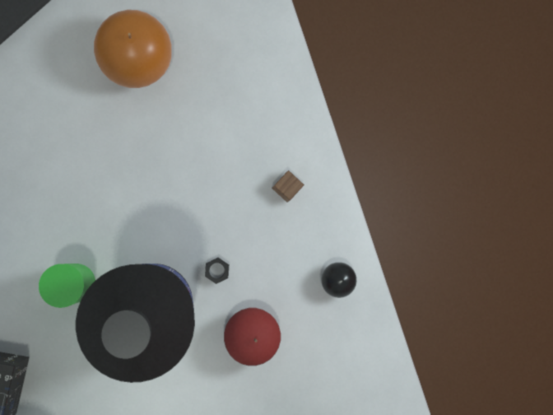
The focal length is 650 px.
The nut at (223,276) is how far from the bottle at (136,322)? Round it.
That's roughly 12 in.
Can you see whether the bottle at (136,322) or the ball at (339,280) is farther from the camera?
The ball is further.
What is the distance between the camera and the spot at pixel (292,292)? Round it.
Somewhere near 29 in.
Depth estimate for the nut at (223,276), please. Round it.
Around 28 in.
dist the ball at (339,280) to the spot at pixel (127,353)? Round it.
Estimated: 13 in.
